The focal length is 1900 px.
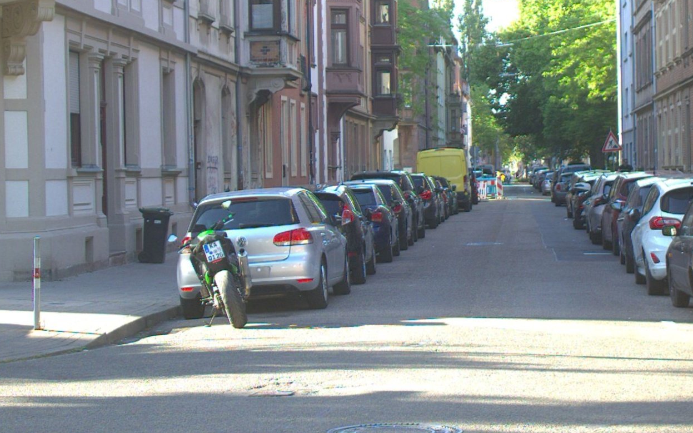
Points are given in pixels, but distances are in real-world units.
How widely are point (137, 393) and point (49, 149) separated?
1271 centimetres

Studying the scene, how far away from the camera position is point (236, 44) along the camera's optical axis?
42466mm

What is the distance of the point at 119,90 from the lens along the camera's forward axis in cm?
3117

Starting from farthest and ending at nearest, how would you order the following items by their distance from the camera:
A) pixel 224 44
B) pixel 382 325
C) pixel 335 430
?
pixel 224 44
pixel 382 325
pixel 335 430

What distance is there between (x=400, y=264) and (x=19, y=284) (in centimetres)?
930

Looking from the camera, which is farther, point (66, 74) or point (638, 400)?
point (66, 74)

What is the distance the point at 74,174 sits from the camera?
27.4 m

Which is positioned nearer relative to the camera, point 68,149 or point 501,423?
point 501,423

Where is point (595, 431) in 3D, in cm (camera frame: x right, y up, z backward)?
(149, -128, -1139)

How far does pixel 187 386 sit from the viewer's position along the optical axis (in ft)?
48.3

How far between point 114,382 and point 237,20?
2757cm

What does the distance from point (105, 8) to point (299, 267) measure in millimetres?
8497

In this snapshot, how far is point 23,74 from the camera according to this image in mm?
26116

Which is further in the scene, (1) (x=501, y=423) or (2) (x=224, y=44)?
(2) (x=224, y=44)

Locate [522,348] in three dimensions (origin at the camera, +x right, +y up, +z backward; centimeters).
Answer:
(159, -118, -1719)

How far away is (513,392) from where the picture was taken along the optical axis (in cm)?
1379

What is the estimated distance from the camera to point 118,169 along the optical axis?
3013 centimetres

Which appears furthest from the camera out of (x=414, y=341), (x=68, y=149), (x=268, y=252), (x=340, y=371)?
(x=68, y=149)

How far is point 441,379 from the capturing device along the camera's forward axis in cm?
1490

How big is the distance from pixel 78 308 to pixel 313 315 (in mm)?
2828

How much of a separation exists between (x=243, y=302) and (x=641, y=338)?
4.15 m

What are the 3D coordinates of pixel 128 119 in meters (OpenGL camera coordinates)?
(-3.63, 1.59, -31.63)

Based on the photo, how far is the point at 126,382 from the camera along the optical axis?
15.5 meters
